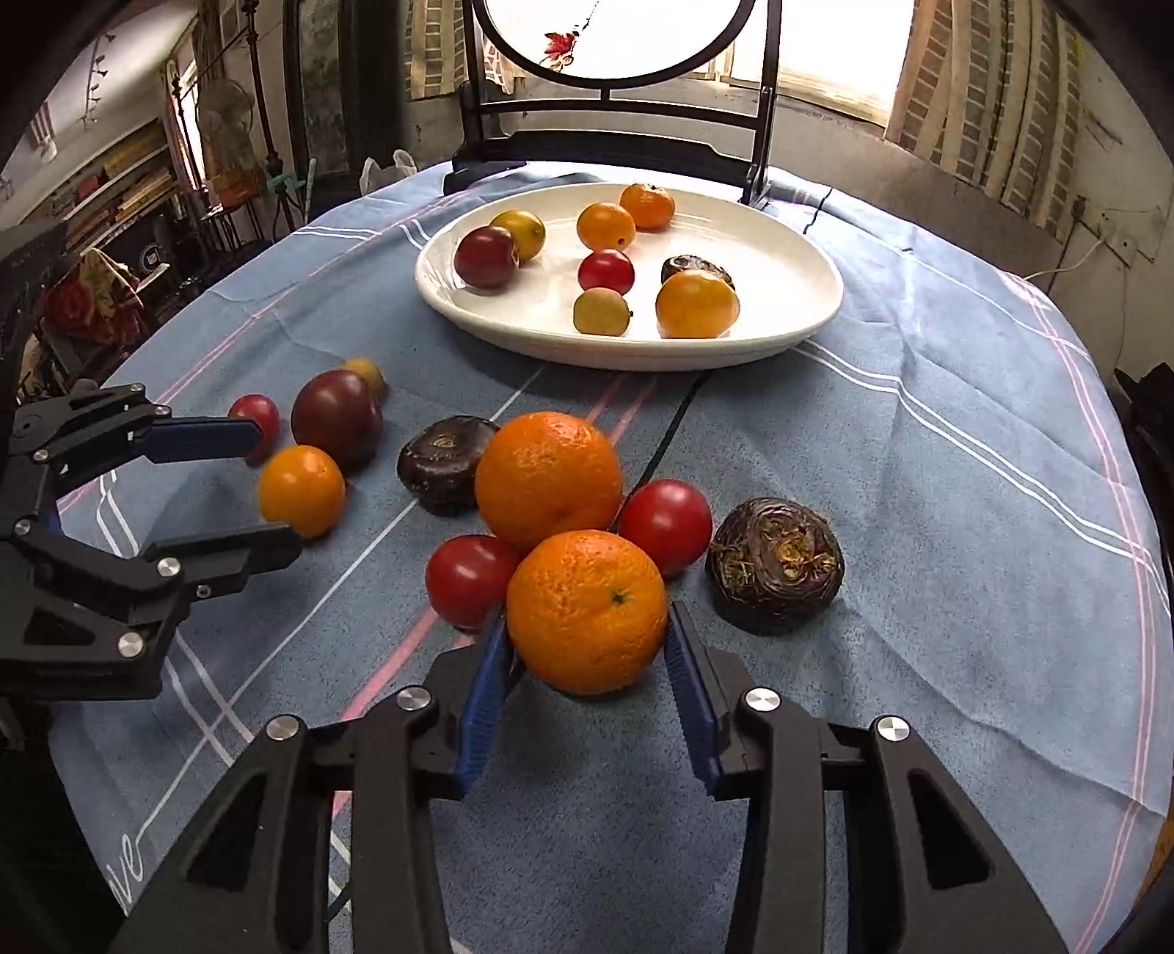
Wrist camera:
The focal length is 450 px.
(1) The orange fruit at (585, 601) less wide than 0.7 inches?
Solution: no
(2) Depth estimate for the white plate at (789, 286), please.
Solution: roughly 24.2 centimeters
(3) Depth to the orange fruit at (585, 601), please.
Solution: roughly 10.4 centimeters
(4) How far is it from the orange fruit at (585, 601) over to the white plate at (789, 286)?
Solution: roughly 24.5 centimeters
